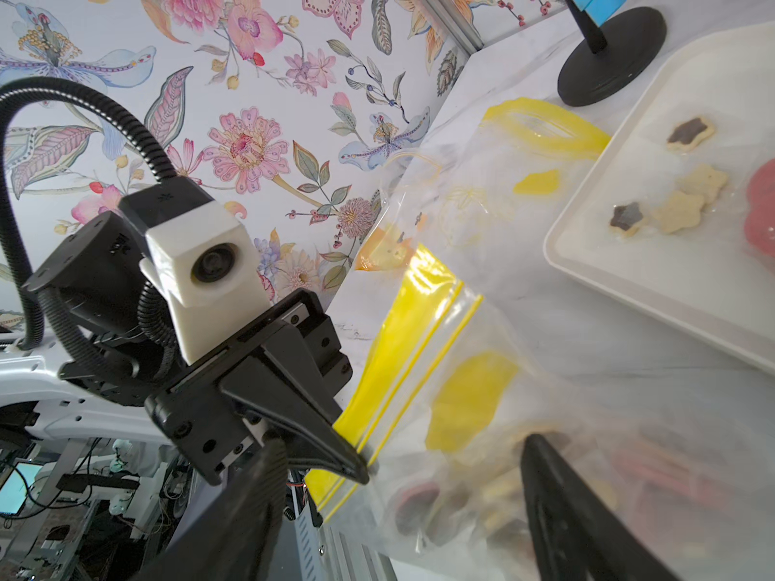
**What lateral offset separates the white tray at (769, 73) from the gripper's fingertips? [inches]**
10.8 to the right

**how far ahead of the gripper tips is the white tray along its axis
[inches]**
8.7

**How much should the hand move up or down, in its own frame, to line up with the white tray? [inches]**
4.2 up

